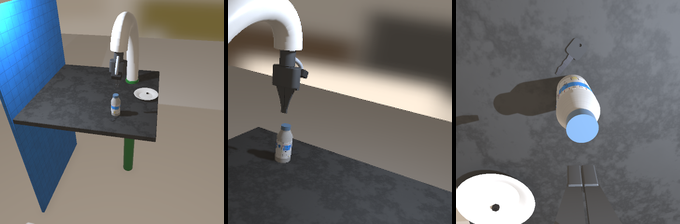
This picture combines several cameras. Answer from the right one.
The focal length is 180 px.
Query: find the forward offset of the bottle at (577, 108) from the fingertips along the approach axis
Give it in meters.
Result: 0.057 meters
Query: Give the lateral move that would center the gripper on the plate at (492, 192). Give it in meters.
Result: 0.154 meters to the left
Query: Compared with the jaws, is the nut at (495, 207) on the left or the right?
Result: Left
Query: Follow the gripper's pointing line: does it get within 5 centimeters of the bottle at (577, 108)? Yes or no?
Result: Yes
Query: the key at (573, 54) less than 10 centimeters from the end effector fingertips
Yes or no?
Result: No
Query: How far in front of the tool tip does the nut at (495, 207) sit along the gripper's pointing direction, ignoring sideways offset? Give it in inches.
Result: 5.9 inches
